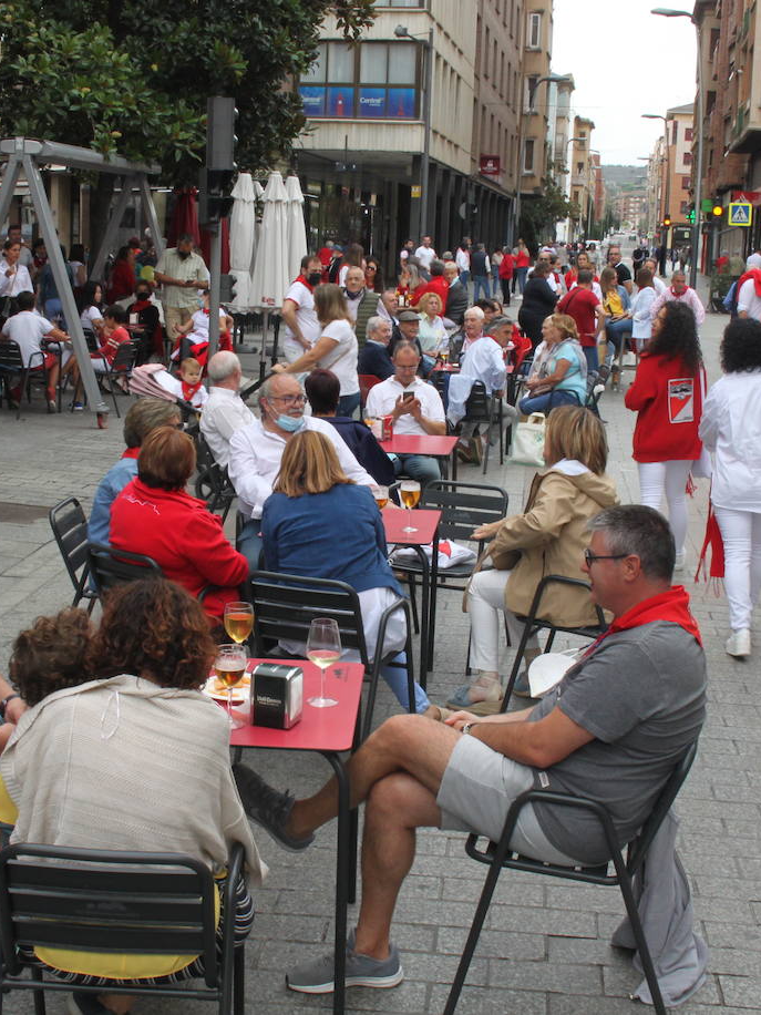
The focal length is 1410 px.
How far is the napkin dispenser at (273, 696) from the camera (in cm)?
404.7
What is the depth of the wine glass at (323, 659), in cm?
450.0
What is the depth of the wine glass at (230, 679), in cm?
426.6
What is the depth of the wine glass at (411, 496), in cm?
732.4
